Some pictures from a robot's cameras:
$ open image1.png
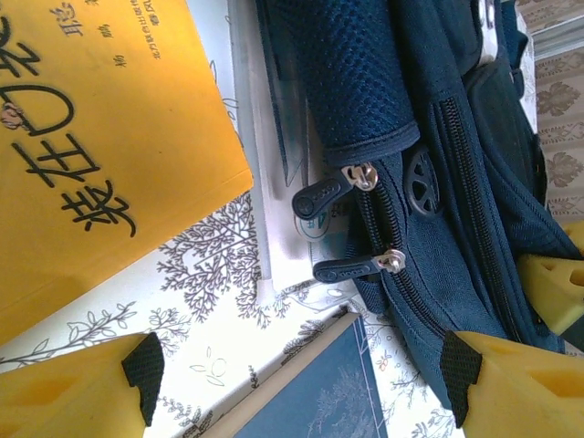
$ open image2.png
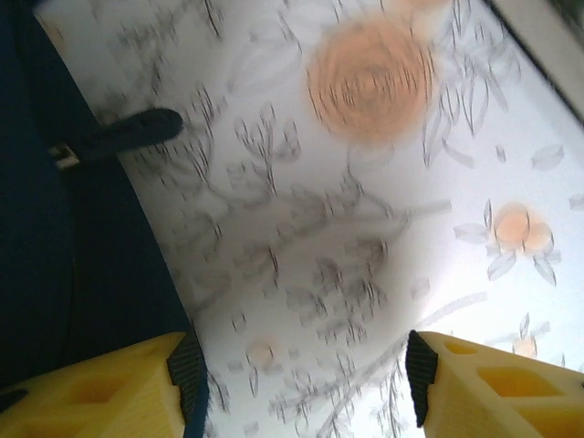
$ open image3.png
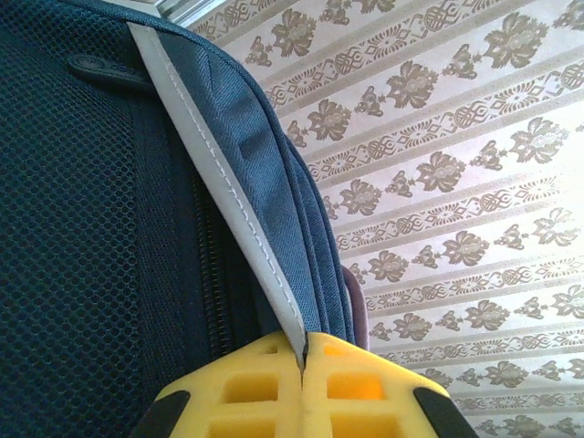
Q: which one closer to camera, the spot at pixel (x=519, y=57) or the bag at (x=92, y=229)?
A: the bag at (x=92, y=229)
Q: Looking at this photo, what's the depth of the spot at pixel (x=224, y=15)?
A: 56.0 centimeters
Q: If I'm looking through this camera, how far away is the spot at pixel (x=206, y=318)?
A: 9.6 centimeters
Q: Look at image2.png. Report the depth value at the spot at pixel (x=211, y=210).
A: 11.7 centimeters
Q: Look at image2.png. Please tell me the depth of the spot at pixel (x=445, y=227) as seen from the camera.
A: 11.5 centimeters
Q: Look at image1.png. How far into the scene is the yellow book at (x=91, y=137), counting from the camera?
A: 9.9 centimeters
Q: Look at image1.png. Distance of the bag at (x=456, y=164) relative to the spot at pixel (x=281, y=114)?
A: 8.2 centimeters
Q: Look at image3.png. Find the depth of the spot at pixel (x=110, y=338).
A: 8.8 centimeters
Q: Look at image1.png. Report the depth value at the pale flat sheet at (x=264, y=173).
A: 16.0 centimeters
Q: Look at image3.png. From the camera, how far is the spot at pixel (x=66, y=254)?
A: 9.1 centimeters
